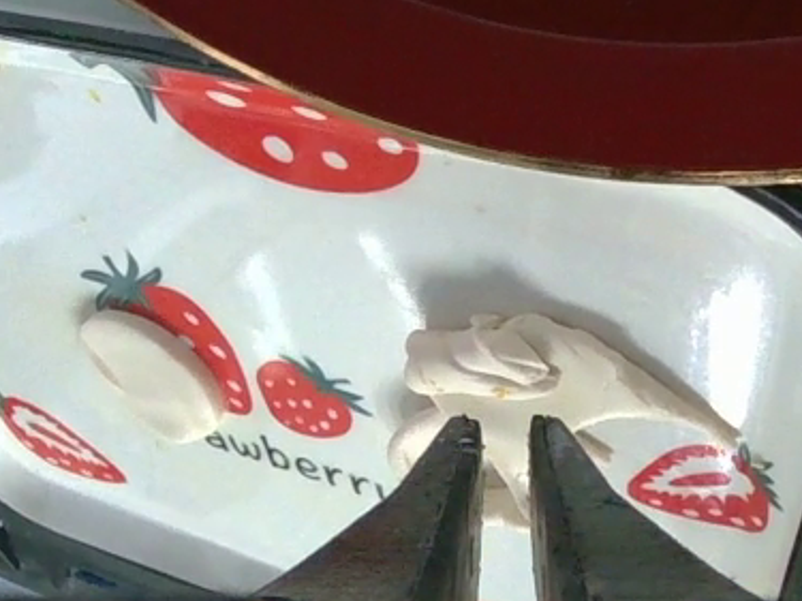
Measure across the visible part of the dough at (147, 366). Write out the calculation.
Actual size ≈ 5.2 cm
Edges: (95, 314), (211, 430)
Apparent size = sqrt((211 - 95)^2 + (430 - 314)^2) = 164 px
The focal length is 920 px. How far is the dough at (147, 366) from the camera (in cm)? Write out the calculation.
Depth = focal length * actual size / apparent size = 920 * 5.2 / 164 = 29.2 cm
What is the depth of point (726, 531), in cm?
23.8
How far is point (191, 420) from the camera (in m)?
0.305
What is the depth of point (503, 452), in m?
0.237
